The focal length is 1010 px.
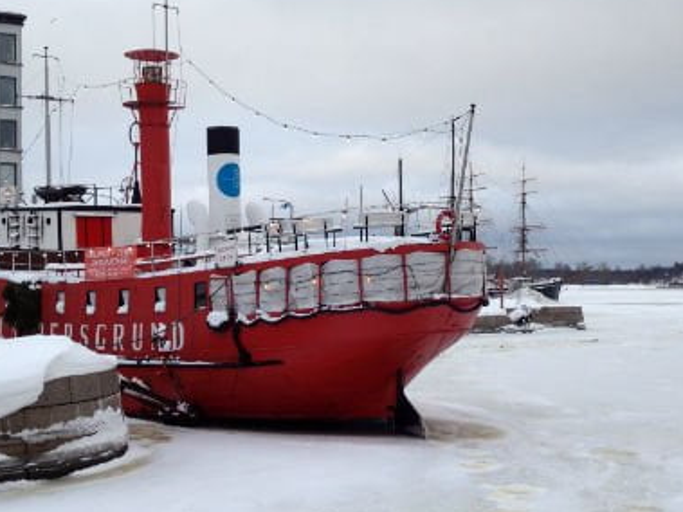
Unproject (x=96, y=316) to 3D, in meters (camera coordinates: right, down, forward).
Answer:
(-5.50, 1.36, 22.68)

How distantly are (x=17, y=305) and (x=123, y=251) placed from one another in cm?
361

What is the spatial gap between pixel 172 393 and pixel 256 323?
9.88 feet

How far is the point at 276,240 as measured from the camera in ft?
67.9

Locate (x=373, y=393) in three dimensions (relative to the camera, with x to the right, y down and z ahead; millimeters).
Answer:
(613, 2601, 19053)

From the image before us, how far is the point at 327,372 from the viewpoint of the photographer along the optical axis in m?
18.7

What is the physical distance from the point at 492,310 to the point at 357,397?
136ft

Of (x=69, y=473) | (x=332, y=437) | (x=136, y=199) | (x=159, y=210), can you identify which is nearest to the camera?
(x=69, y=473)

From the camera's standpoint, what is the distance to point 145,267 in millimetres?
22351

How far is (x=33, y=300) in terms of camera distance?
78.3 feet

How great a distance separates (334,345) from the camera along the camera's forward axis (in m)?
18.3

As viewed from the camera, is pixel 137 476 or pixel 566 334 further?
pixel 566 334

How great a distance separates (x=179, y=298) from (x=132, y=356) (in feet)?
6.42

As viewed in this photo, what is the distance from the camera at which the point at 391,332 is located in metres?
18.0

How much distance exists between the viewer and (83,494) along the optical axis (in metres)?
13.6

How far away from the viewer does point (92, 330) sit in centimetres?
2273

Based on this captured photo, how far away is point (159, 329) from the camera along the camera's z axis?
2102 centimetres

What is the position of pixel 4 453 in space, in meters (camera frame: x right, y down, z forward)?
(-4.76, 2.78, 14.28)

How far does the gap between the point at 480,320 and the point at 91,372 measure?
38.9 meters

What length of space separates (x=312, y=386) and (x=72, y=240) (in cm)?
1054

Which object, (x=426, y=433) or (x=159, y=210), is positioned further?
(x=159, y=210)

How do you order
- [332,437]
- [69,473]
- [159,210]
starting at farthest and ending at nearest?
[159,210] → [332,437] → [69,473]
